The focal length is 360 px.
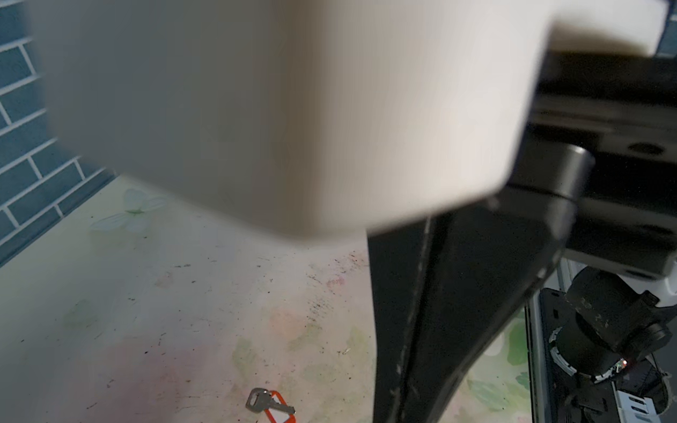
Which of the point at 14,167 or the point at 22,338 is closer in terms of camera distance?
the point at 22,338

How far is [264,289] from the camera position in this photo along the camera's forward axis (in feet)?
1.612

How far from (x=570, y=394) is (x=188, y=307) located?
46.5 cm

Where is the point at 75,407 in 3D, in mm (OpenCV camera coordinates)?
(-278, 193, 363)

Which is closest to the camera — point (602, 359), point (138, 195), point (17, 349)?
point (602, 359)

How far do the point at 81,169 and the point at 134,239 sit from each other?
0.584ft

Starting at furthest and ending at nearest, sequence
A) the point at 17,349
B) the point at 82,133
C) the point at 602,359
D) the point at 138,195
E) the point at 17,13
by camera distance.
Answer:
the point at 138,195 > the point at 17,13 > the point at 17,349 > the point at 602,359 > the point at 82,133

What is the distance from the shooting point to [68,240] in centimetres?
54.1

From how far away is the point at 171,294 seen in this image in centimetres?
47.8

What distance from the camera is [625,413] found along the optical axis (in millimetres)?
392

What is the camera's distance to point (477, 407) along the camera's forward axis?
38.7 centimetres

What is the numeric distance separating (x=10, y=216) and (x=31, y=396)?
0.905 feet

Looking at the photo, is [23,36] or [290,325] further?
[23,36]

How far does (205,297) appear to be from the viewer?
47.7 cm

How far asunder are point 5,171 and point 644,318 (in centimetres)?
77.9

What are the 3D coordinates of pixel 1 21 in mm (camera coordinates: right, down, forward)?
(-419, -219, 482)

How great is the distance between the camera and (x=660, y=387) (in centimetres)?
41.7

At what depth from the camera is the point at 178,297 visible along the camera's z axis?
0.475 m

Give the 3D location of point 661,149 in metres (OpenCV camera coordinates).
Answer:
(0.057, -0.010, 0.065)

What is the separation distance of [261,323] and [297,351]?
61 millimetres

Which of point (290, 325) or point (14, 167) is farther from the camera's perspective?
point (14, 167)

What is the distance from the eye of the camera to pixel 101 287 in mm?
480

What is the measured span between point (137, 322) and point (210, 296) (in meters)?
0.089
